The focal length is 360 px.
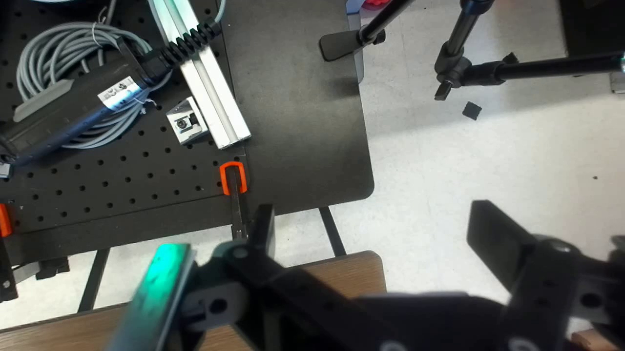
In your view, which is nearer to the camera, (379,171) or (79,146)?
(79,146)

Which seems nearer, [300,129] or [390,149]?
[300,129]

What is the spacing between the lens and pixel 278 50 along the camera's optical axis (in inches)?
17.09

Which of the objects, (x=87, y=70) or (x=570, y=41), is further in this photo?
(x=570, y=41)

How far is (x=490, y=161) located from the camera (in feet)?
4.209

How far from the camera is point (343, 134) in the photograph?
45.1cm

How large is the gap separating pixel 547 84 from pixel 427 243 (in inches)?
28.49

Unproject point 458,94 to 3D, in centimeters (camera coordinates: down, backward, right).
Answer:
(-28.8, -126.0, 51.1)

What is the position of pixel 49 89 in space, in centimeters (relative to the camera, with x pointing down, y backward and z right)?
(-8.9, -36.9, -27.2)

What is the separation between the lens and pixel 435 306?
0.088m

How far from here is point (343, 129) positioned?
45.1cm

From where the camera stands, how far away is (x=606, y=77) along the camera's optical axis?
4.314ft

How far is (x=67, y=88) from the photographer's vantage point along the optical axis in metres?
0.368

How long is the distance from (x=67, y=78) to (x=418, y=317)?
18.09 inches

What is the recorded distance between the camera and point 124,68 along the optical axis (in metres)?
0.361

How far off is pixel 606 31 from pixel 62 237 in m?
1.643

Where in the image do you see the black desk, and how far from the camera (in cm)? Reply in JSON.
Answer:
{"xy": [302, 122], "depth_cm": 44.4}

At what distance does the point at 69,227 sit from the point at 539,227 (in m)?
1.437

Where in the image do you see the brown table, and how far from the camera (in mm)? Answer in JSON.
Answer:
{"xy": [354, 275], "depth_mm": 534}
